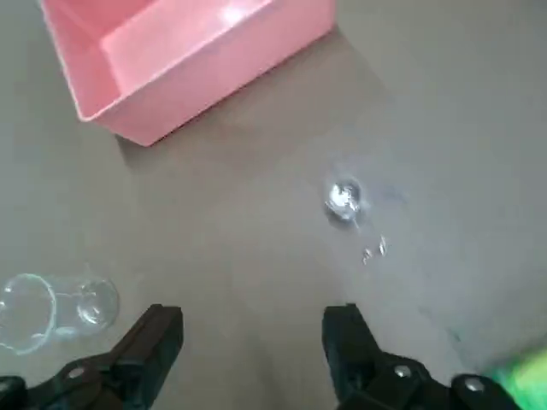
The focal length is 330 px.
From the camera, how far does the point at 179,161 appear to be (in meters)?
0.44

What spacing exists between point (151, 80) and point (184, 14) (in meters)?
0.21

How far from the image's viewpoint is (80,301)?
428mm

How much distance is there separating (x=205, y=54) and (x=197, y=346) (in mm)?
323

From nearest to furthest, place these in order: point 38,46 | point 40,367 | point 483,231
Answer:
point 483,231, point 40,367, point 38,46

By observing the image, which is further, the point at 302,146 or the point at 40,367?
the point at 40,367

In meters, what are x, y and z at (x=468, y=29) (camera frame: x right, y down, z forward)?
(0.221, -0.205, 0.375)

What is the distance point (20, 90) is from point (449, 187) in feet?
2.18

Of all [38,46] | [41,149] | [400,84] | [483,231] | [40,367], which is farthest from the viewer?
[38,46]

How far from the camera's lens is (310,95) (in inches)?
16.06

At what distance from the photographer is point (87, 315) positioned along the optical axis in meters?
0.42

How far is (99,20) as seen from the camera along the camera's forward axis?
495mm

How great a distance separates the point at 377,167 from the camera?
36.8cm

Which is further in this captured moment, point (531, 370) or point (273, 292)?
point (273, 292)

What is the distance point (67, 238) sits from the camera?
1.494ft

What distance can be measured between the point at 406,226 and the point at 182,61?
0.29 m

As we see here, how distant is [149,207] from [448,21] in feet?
1.41

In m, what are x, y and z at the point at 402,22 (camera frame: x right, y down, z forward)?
(0.154, -0.226, 0.398)

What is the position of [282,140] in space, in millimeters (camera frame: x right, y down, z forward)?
(8, -83, 404)

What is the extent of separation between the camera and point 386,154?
0.37 metres

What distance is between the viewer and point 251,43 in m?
0.37

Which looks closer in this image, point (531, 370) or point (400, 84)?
point (531, 370)

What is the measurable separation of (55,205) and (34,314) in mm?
152
